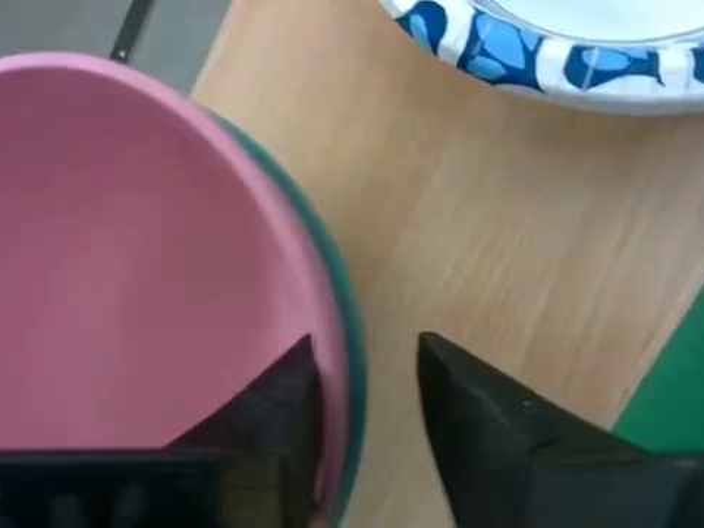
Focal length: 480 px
point column 632, row 81 distance from viewpoint:
11.2 cm
Euclidean the pink bowl at column 78, row 250–point column 170, row 195:
3.7 cm
point column 213, row 28 distance from point column 206, row 383:
138.1 cm
depth of the pink bowl at column 78, row 250:
14.0 cm
distance between point column 151, row 173 and point column 632, row 81:
12.2 cm
point column 170, row 195 depth (from camera):
13.0 cm
point column 30, row 352 depth (from camera):
14.1 cm
distance camera to point column 638, row 101:
11.3 cm
